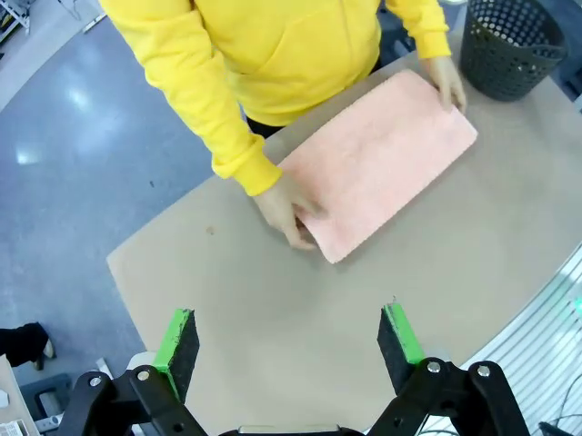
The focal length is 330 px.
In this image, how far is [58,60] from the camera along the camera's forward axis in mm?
2163

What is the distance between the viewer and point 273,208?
53.2cm

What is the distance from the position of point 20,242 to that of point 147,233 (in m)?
1.977

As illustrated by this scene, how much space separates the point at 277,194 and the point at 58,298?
6.210 feet

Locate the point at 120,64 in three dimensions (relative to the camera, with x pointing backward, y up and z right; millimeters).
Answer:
(-1984, 1154, -1238)

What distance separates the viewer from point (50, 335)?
1.624 meters

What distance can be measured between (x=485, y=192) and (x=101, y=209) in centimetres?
189.5

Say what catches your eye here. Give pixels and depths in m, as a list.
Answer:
- basket (509, 46): 0.446 m
- towel (382, 159): 0.597 m

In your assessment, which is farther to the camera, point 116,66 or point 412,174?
point 116,66

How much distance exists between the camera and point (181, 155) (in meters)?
1.716

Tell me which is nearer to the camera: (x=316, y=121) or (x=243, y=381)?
(x=243, y=381)

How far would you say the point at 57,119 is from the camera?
1.975 metres

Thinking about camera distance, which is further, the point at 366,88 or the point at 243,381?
the point at 366,88

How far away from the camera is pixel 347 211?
1.942ft

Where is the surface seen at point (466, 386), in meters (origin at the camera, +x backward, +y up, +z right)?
(-0.086, -0.052, 0.056)

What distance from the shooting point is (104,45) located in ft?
6.823

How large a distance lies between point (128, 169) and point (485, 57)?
1.820 m

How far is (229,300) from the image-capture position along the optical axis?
0.623 m
